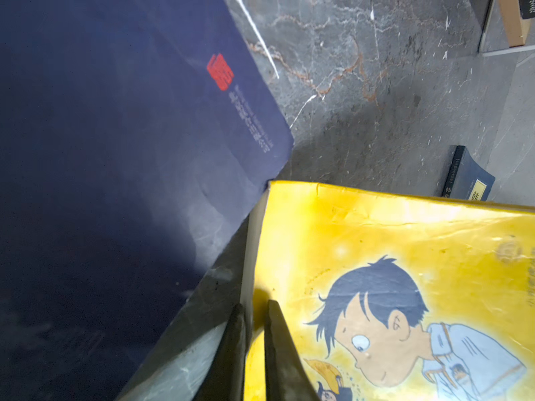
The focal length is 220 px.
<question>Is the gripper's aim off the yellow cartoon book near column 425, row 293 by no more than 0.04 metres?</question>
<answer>Nope</answer>
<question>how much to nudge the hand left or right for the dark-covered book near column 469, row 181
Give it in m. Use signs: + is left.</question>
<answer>-0.323</answer>
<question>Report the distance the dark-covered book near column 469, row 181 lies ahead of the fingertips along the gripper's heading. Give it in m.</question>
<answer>0.240</answer>
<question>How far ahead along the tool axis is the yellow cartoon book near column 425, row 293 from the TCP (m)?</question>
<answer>0.012</answer>
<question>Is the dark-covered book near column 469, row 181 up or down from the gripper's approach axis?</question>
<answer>down</answer>
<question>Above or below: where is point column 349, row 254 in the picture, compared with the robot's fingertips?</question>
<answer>Above</answer>
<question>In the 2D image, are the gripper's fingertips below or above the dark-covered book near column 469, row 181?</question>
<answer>Below</answer>
